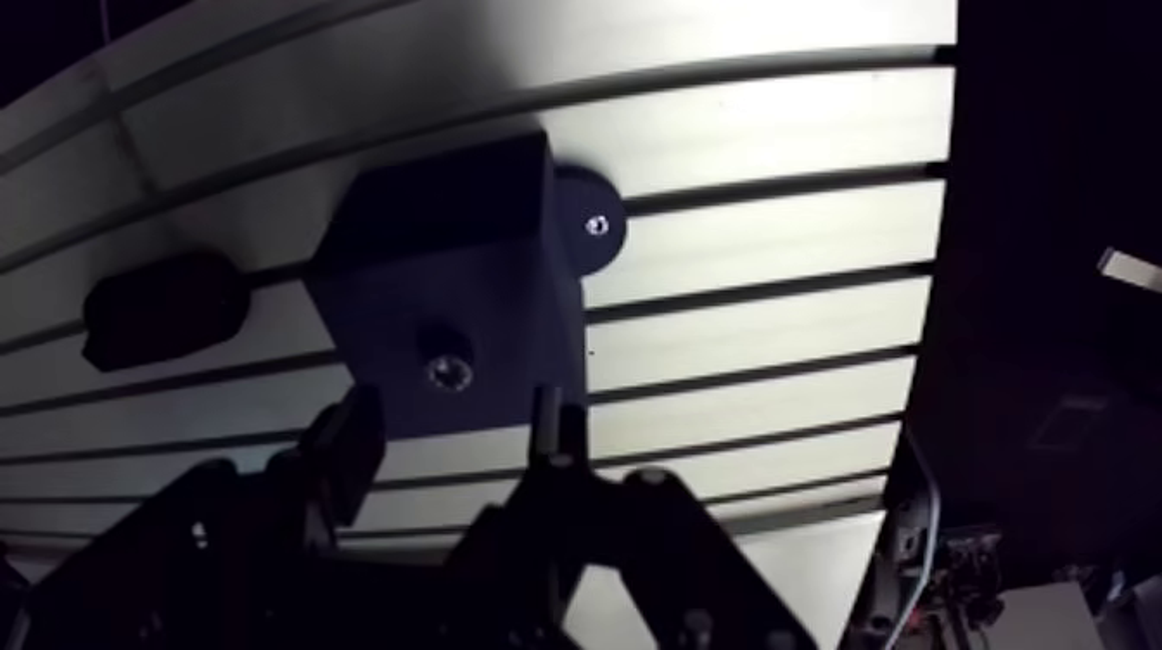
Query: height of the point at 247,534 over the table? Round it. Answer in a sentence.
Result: It's 17 cm up.
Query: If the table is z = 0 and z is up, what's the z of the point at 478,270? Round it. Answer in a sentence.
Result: It's 7 cm up.
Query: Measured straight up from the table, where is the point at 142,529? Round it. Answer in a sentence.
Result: It's 17 cm up.
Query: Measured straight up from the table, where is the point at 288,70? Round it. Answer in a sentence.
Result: It's 0 cm up.
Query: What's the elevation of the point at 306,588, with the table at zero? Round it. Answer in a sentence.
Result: It's 18 cm up.
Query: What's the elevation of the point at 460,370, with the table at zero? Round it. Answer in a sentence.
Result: It's 8 cm up.
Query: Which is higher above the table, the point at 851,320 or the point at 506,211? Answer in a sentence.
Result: The point at 506,211 is higher.
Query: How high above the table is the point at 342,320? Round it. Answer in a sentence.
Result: Its height is 7 cm.
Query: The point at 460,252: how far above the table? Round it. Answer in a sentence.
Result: Its height is 7 cm.
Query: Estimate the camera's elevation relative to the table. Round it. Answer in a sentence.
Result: It's 22 cm up.
